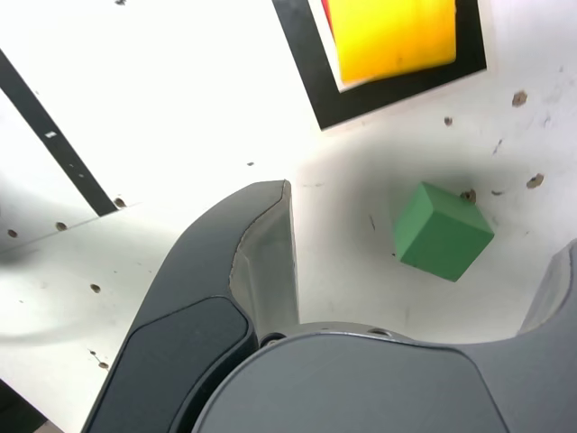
How wide is the green cube near (x=442, y=230), so I know how far to open the claw?
a. 0.9 inches b. 2.1 inches c. 0.6 inches d. 1.4 inches
b.
Say the depth of the green cube near (x=442, y=230).
a. 5.1 inches b. 2.1 inches c. 7.9 inches d. 3.2 inches
c.
